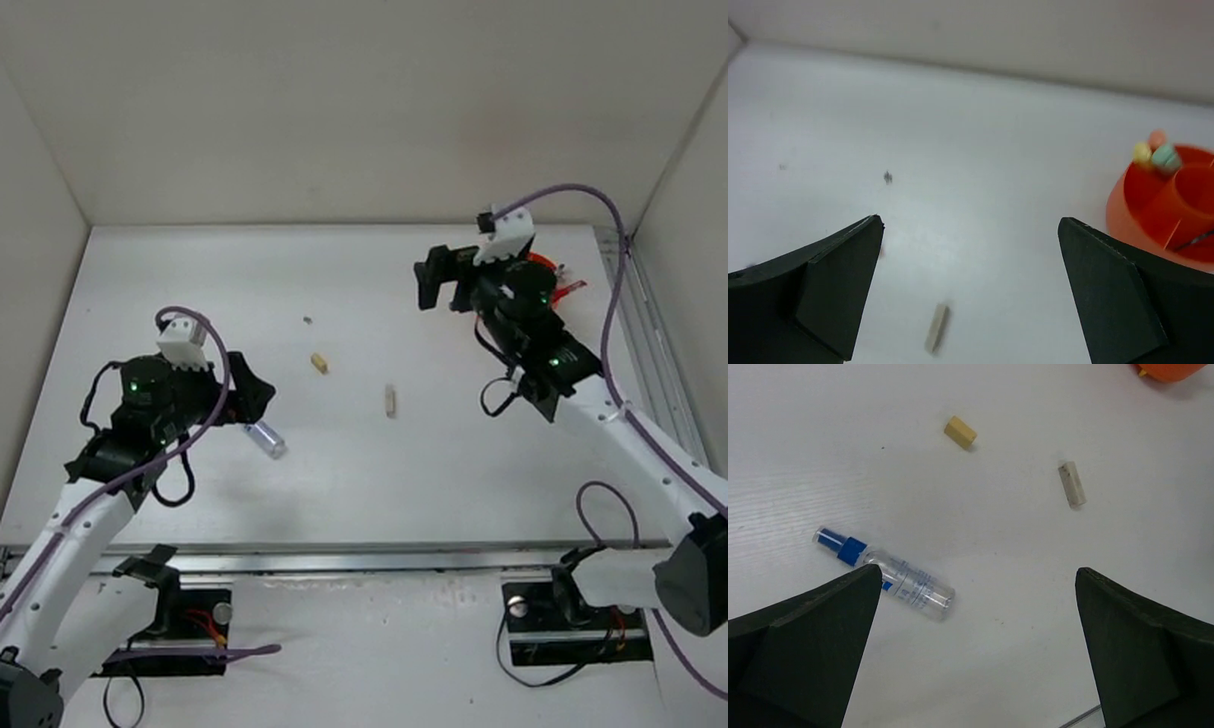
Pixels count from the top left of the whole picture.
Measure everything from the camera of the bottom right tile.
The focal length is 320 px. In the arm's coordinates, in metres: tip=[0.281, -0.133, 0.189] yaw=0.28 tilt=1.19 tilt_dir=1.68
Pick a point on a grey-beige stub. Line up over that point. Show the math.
Grey-beige stub: pixel (1072, 484)
Going straight down, the gripper lands at: (915, 596)
Gap right in the image ~ 0.179 m
Gap up in the image ~ 0.140 m
Image right, in the arm's axes = (cos(yaw), sin(yaw)) = (cos(0.28), sin(0.28)) = (0.961, 0.276)
Image up, in the arm's axes = (-sin(yaw), cos(yaw)) = (-0.276, 0.961)
Move = gap right * image right + gap up * image up = 0.179 * (0.961, 0.276) + 0.140 * (-0.276, 0.961) = (0.133, 0.184) m
Target = tip + move = (0.281, -0.133) + (0.133, 0.184) = (0.414, 0.051) m
Length of the move = sqrt(0.133**2 + 0.184**2) = 0.227 m
Lined up already (within 0.02 m)? 0.227 >= 0.02, so no
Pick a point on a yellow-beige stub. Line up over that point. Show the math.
Yellow-beige stub: pixel (960, 431)
Going straight down, the gripper lands at: (915, 596)
Gap right in the image ~ 0.035 m
Gap up in the image ~ 0.174 m
Image right, in the arm's axes = (cos(yaw), sin(yaw)) = (cos(0.28), sin(0.28)) = (0.961, 0.276)
Image up, in the arm's axes = (-sin(yaw), cos(yaw)) = (-0.276, 0.961)
Move = gap right * image right + gap up * image up = 0.035 * (0.961, 0.276) + 0.174 * (-0.276, 0.961) = (-0.014, 0.177) m
Target = tip + move = (0.281, -0.133) + (-0.014, 0.177) = (0.267, 0.044) m
Length of the move = sqrt((-0.014)**2 + 0.177**2) = 0.178 m
Lined up already (within 0.02 m)? 0.178 >= 0.02, so no
